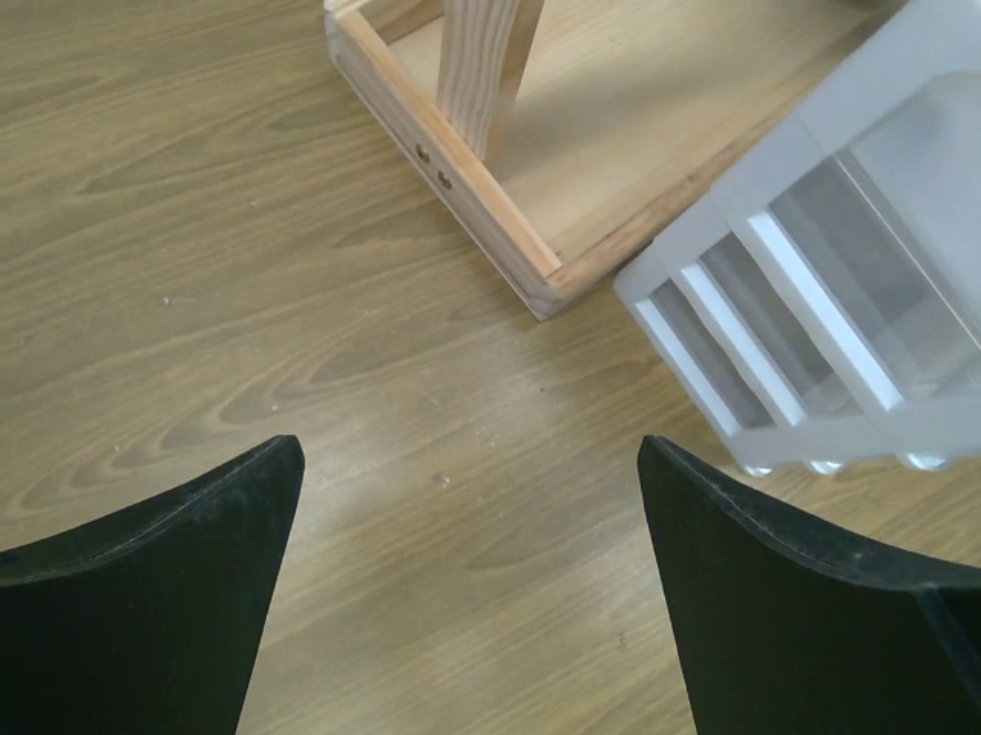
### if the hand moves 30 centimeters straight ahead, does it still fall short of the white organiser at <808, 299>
No

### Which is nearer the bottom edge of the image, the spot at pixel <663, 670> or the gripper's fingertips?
The spot at pixel <663, 670> is nearer the bottom of the image than the gripper's fingertips.

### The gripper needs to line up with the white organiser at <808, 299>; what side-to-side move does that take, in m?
Should be 0.150 meters to the right.

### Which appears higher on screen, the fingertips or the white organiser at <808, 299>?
The white organiser at <808, 299> is higher in the image.

